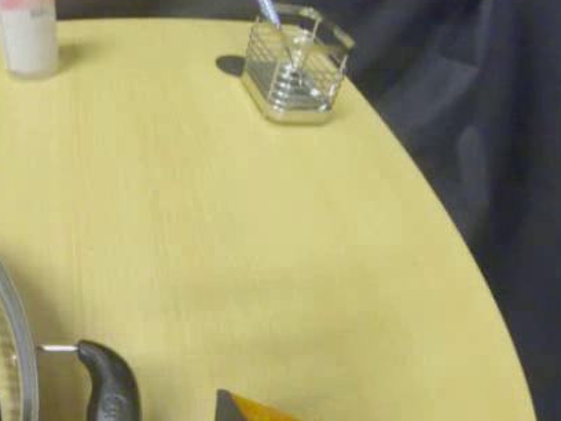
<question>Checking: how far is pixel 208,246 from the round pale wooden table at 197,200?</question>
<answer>roughly 5 cm</answer>
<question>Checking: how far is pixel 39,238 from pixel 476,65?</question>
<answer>roughly 81 cm</answer>
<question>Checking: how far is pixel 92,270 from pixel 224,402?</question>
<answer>roughly 16 cm</answer>
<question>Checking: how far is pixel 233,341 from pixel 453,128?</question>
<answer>roughly 75 cm</answer>
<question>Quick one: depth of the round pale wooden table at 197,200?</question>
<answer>33 cm, roughly.</answer>
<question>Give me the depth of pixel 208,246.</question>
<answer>Depth: 30 cm.</answer>
